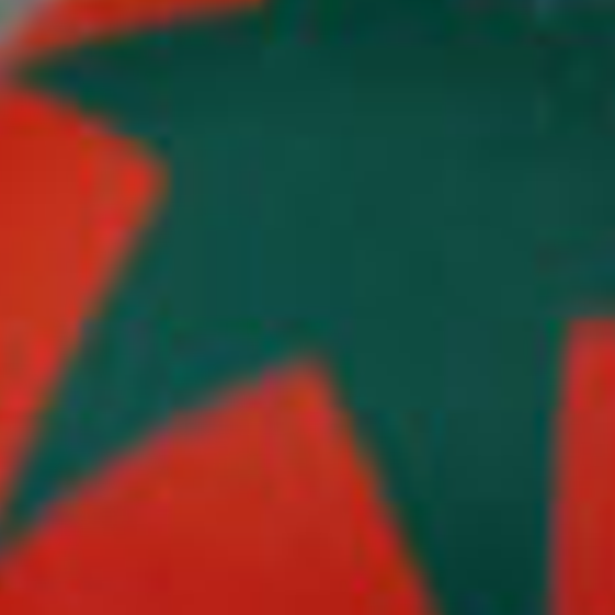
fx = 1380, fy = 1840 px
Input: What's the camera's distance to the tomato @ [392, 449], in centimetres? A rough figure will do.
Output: 5 cm
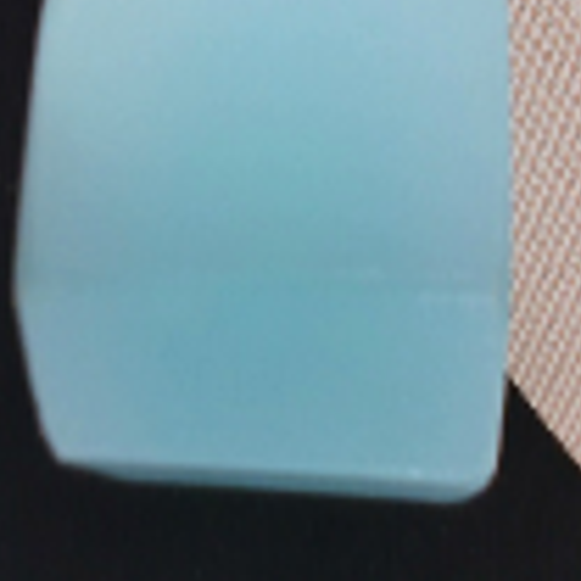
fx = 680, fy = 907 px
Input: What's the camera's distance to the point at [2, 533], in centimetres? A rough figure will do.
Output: 13 cm
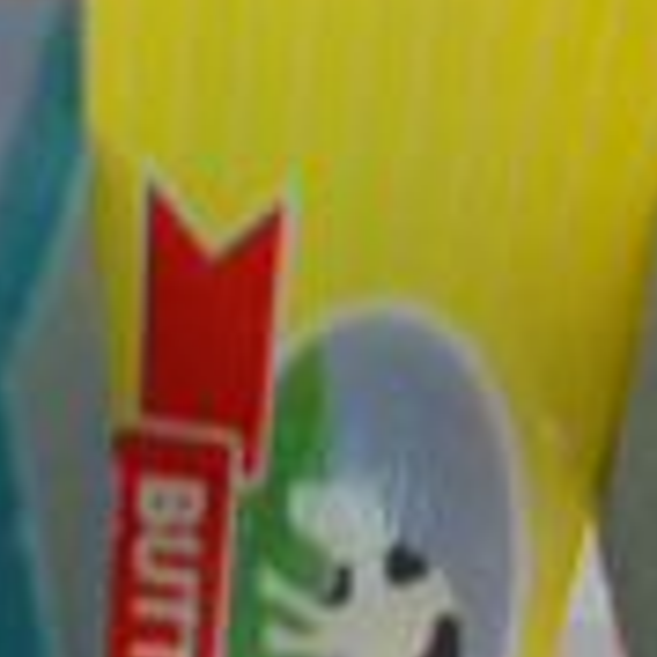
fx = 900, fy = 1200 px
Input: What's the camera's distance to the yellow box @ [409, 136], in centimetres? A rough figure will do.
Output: 6 cm
